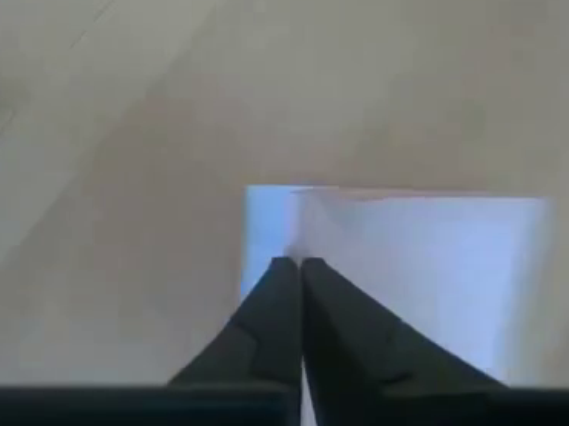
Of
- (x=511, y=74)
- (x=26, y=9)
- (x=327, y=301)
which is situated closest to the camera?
(x=327, y=301)

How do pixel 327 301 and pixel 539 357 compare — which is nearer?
pixel 327 301

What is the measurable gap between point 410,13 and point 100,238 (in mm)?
98

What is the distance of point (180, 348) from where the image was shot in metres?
0.124

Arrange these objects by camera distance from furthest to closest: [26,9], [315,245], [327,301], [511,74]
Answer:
1. [511,74]
2. [315,245]
3. [26,9]
4. [327,301]

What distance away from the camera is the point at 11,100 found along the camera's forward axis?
0.102m

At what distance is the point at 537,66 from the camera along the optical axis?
148 mm

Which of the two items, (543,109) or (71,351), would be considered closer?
(71,351)

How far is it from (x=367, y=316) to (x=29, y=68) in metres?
0.087

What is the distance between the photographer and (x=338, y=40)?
12.6 cm

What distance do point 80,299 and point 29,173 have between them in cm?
3.2

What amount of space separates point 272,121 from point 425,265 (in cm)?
5.6

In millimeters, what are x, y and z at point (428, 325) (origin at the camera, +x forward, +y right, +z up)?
(140, 39, -31)

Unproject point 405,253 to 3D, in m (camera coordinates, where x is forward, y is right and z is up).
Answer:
(0.132, 0.031, -0.010)

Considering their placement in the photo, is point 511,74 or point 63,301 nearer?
point 63,301

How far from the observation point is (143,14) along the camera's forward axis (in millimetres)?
109

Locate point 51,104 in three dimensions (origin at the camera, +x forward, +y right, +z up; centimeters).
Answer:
(10.5, -5.2, 2.4)

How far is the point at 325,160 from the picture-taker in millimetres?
130

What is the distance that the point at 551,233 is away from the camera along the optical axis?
0.159 meters

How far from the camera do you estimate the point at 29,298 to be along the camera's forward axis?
11.0 cm

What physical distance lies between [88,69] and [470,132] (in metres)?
0.103

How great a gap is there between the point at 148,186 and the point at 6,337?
48 millimetres

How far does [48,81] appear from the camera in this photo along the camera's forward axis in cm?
10.4
